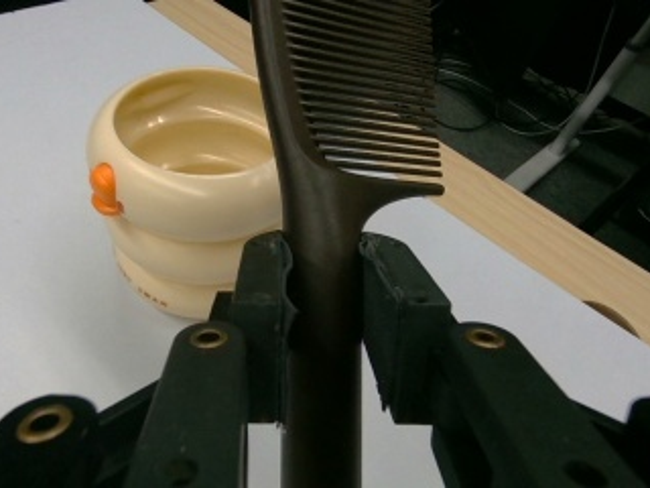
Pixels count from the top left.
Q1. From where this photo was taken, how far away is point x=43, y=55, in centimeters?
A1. About 35.9 centimeters.

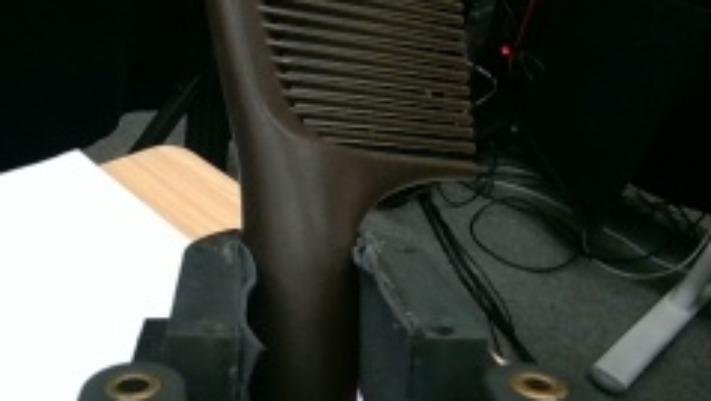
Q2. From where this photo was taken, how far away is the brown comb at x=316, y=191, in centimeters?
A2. About 8.4 centimeters.

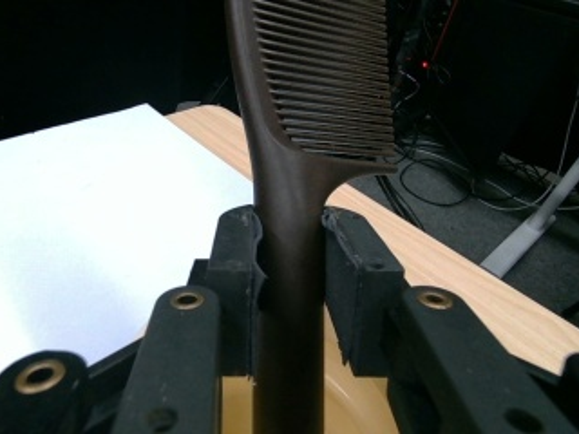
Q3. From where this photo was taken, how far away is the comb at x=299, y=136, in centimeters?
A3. About 8.9 centimeters.

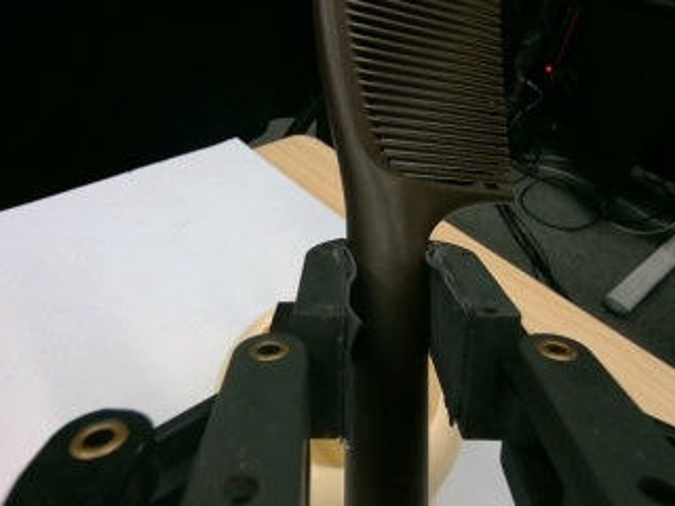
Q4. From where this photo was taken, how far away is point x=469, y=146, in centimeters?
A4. About 9.3 centimeters.

